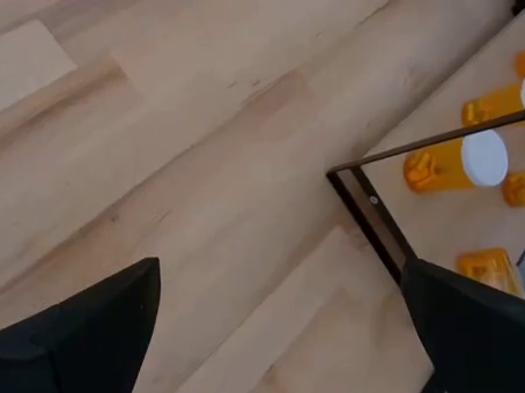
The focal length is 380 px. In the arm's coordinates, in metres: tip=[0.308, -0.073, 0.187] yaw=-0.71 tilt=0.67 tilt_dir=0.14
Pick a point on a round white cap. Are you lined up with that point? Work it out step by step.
Round white cap: at (483, 146)
Where the gripper would land, going straight down: (147, 267)
Gap right in the picture ≈ 0.225 m
Gap up in the picture ≈ 0.094 m
Picture right, in the arm's axes = (cos(yaw), sin(yaw)) = (cos(-0.71), sin(-0.71)) = (0.758, -0.652)
Picture up, in the arm's axes = (-sin(yaw), cos(yaw)) = (0.652, 0.758)
Move = gap right · picture right + gap up · picture up = 0.225 · (0.758, -0.652) + 0.094 · (0.652, 0.758) = (0.232, -0.075) m
Goal = tip + move = (0.308, -0.073) + (0.232, -0.075) = (0.540, -0.148) m
Distance to move = √(0.232² + (-0.075)²) = 0.244 m
Lined up (within 0.02 m)? 0.244 ≥ 0.02, so no
